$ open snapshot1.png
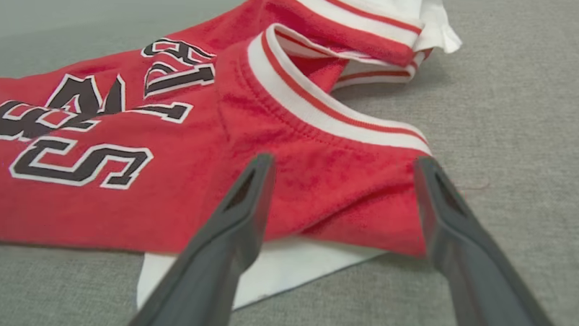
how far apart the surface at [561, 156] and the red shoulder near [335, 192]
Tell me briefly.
11.1cm or so.
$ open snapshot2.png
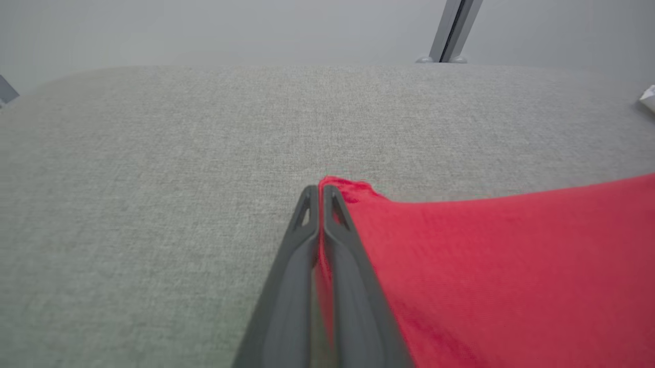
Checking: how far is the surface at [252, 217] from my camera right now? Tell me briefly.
The depth is 12.9cm.
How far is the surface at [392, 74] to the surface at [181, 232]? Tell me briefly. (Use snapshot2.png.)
Estimated: 21.3cm.
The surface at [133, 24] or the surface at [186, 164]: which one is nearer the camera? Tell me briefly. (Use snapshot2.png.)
The surface at [186, 164] is nearer.
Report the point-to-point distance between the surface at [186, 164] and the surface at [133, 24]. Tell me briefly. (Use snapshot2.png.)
Straight line: 51.6cm.
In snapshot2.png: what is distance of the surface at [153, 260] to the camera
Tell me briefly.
Its depth is about 11.3cm.
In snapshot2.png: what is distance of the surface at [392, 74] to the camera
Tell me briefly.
Somewhere near 23.6cm.
